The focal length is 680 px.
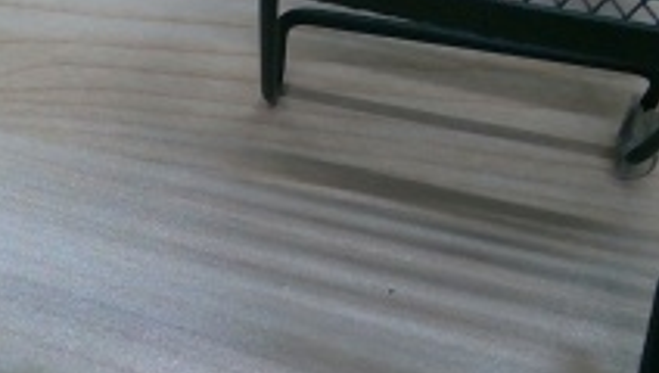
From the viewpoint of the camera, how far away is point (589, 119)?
12.8 cm

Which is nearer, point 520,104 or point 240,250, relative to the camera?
point 240,250

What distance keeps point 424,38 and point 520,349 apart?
0.183 feet

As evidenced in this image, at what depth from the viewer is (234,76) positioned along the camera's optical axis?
0.417ft

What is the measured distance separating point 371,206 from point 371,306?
1.8cm

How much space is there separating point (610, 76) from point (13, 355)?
0.12m

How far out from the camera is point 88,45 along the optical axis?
0.13 metres

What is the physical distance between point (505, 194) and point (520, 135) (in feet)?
0.04

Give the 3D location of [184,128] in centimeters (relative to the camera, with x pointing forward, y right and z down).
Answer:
(12.0, -2.6, -1.0)

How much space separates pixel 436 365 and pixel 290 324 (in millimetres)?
22

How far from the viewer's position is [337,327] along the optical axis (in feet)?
0.33

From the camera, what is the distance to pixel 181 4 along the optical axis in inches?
5.36

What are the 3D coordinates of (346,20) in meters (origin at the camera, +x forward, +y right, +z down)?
(0.121, 0.002, -0.028)

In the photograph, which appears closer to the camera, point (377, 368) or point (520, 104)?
point (377, 368)

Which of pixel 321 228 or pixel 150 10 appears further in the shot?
pixel 150 10

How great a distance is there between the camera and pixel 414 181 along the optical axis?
0.386 ft

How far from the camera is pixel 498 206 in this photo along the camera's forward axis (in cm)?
11.6

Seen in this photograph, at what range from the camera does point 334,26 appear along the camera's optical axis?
0.12 metres

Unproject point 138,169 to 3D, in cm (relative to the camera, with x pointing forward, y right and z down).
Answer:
(11.4, -3.3, -0.3)

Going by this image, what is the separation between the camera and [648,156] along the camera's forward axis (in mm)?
116

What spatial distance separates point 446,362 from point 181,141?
0.189 feet
